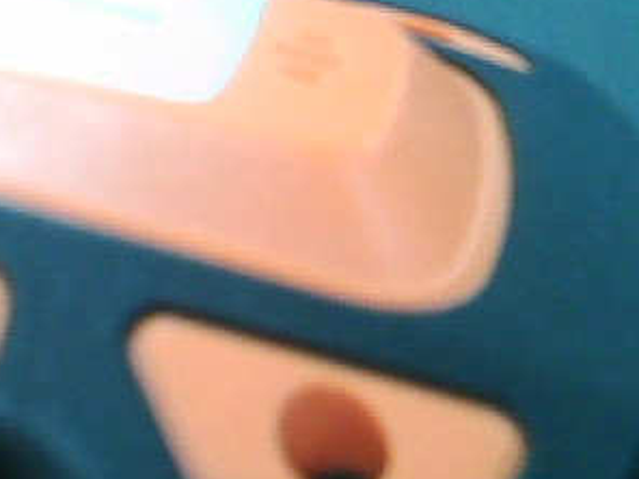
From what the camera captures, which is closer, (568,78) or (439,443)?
(439,443)

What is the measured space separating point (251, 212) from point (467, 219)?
1.4 cm

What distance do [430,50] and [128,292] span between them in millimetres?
35

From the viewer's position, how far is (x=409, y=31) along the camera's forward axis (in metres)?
0.085

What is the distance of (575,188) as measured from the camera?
7.3 centimetres

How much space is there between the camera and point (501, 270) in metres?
0.067

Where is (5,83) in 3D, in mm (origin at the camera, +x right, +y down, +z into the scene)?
(-20, -10, 67)

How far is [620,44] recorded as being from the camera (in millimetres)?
465

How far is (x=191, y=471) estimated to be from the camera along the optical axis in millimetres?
56

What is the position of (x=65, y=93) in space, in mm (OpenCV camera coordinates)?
(-16, -9, 68)

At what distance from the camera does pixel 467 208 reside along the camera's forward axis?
7.0 centimetres

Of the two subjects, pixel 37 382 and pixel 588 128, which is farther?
pixel 588 128

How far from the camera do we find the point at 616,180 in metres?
0.074

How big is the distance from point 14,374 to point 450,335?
0.024m

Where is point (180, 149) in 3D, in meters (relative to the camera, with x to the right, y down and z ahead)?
(-0.009, -0.006, 0.067)

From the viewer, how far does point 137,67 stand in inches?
2.85

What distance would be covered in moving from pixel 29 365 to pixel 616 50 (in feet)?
1.424

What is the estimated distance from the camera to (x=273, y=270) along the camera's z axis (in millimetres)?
63
